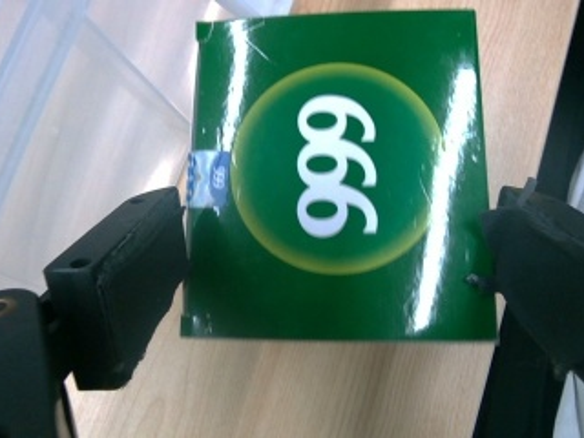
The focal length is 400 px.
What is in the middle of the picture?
It is a shiny green box with white numbers inside a yellow-edged circle.

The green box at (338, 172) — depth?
Its depth is about 106 mm.

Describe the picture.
A robot gripper's black jaws are on either side of a green 999 box above a light wood-look surface, with a clear plastic bin at the upper left.

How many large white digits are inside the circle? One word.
Three

